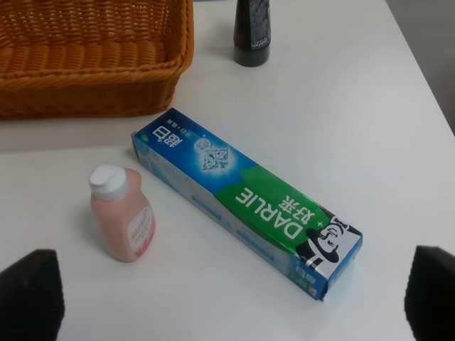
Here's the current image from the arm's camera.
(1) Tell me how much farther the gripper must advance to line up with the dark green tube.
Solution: 17.3 inches
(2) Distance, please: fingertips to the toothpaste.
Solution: 10.6 inches
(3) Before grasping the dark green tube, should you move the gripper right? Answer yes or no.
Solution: Yes
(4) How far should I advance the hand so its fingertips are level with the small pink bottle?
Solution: 7.9 inches
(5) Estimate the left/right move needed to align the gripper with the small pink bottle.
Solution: Left: 3.4 inches
